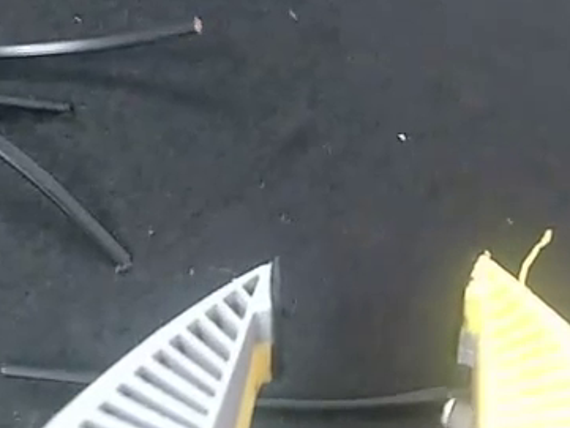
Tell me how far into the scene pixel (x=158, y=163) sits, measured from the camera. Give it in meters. approximately 0.238 m
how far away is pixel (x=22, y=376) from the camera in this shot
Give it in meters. approximately 0.196 m
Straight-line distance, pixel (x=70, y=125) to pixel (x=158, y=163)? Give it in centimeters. approximately 3.2 cm
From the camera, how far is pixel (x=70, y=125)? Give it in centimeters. approximately 24.2 cm
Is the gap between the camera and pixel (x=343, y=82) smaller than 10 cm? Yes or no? no
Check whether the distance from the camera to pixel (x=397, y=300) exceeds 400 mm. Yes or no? no
